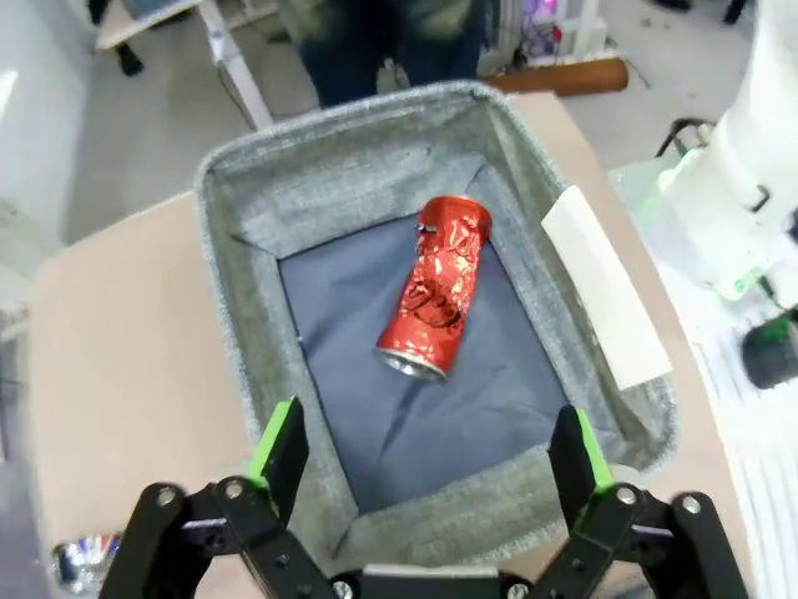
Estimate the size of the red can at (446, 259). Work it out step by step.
Real size: about 13.2 cm
Endpoints: (408, 374), (467, 197)
Size in pixels = sqrt((467 - 408)^2 + (374 - 197)^2) = 187 px
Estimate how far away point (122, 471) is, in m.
0.318
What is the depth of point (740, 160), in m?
0.310
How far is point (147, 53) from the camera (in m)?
1.905
